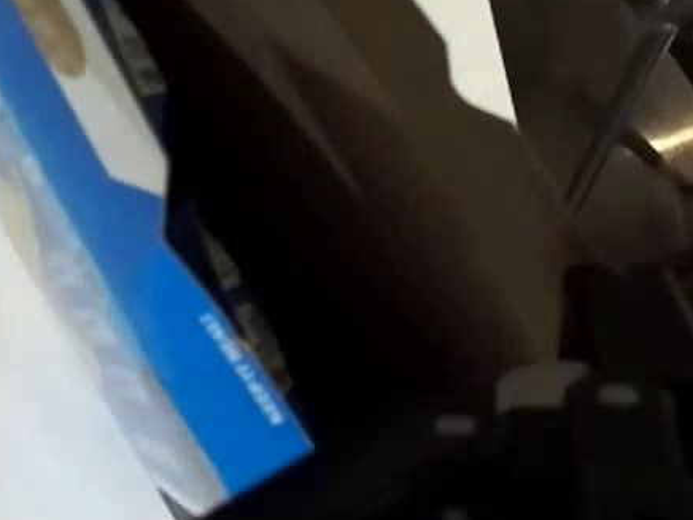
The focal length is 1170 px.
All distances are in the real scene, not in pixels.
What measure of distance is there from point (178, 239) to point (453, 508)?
7.5cm

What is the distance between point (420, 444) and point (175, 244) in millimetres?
71

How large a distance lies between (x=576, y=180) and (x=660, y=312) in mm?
1455

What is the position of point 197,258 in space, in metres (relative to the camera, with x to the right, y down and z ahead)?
(-0.022, 0.000, 0.176)

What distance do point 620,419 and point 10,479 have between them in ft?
0.72

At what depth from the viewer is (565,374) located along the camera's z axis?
0.14m

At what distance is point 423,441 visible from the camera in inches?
4.59

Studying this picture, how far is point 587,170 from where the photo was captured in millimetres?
1577

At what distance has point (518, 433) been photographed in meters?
0.13

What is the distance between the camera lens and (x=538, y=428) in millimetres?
127

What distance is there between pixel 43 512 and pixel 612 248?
4.786 ft

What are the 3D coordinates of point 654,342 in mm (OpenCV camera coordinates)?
(38, 10, 142)

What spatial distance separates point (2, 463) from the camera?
1.000ft

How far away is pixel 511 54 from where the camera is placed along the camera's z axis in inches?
63.18

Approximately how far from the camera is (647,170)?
176.4 centimetres

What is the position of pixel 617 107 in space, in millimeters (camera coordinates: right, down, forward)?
(378, -213, 1601)

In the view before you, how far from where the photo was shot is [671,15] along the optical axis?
1578mm
